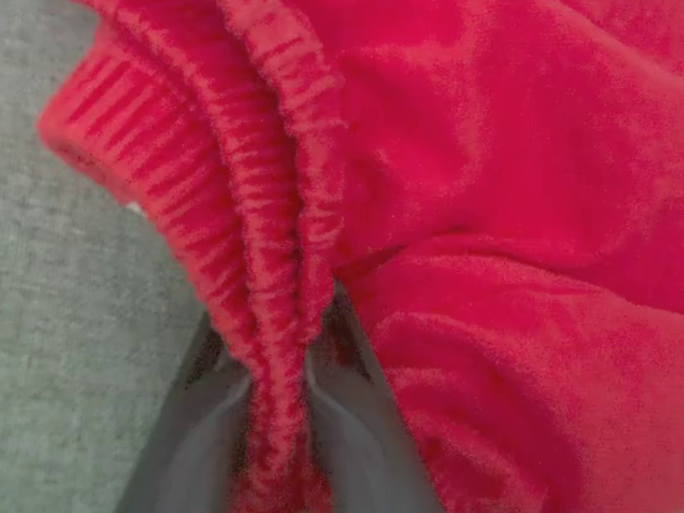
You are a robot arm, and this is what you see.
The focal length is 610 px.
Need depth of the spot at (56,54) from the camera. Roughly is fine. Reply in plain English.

Relative to the camera, the spot at (56,54) sits at a depth of 9 cm.

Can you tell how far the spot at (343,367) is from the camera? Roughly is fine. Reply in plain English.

The range from the camera to the spot at (343,367) is 8 cm.

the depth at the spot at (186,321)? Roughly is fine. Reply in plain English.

In this image, the depth of the spot at (186,321) is roughly 9 cm.

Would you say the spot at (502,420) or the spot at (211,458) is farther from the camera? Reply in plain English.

Of the spot at (502,420) and the spot at (211,458), the one sitting further away is the spot at (502,420).

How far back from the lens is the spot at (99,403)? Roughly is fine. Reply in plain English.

From where the picture was taken, the spot at (99,403) is about 8 cm away.

